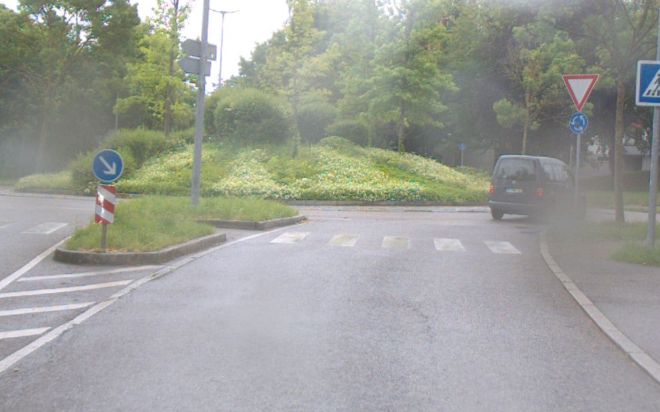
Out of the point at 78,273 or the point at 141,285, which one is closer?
the point at 141,285

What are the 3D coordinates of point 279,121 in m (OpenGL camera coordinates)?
(-1.90, 3.02, -41.14)

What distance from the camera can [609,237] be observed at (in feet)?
77.4

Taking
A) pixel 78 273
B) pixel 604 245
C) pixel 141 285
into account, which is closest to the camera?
pixel 141 285

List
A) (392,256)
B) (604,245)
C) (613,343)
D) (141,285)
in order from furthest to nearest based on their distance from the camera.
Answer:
(604,245)
(392,256)
(141,285)
(613,343)

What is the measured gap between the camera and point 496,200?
3103 centimetres

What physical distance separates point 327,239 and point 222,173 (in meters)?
16.9

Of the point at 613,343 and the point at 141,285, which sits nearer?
the point at 613,343

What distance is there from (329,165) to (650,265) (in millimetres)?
21009

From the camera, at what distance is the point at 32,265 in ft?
48.6

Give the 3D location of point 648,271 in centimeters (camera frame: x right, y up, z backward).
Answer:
(498, -98, -1718)

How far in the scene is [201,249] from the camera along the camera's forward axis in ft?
49.8

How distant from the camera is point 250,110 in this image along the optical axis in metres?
40.8

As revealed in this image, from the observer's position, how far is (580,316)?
1201cm

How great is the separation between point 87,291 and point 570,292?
606 centimetres

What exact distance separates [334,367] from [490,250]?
12.0 m

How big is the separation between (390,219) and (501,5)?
682cm

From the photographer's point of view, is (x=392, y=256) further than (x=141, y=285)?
Yes

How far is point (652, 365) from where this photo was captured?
344 inches

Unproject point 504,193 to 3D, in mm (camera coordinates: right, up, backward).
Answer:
(4882, 343, -30704)

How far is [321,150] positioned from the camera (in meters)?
40.7

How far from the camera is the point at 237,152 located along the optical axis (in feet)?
134

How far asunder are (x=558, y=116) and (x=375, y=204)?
54.2ft
